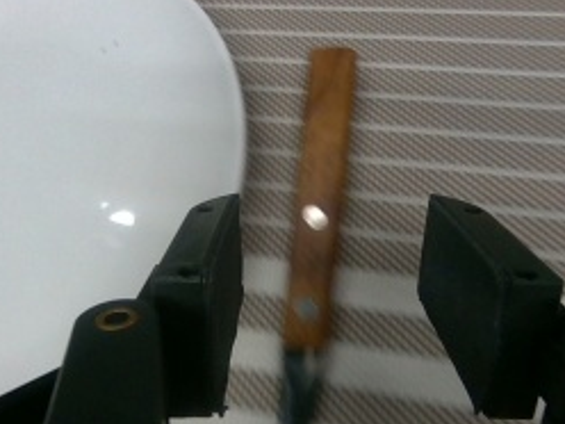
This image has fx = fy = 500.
| the surface at (x=500, y=270) to the surface at (x=365, y=140) straight line (mm) | 98 |
| the surface at (x=513, y=53) to the surface at (x=140, y=406) straight line (mm) | 167 |
| the surface at (x=99, y=283) range from camera (mm) | 160 |
| the surface at (x=140, y=406) camera distance (mm) | 55 |
| the surface at (x=513, y=53) vs the surface at (x=438, y=365) farther | surface at (x=513, y=53) |
| more remote of the surface at (x=554, y=112) and the surface at (x=500, y=270) | surface at (x=554, y=112) |
| the surface at (x=365, y=140) z-depth (mm) | 166 |
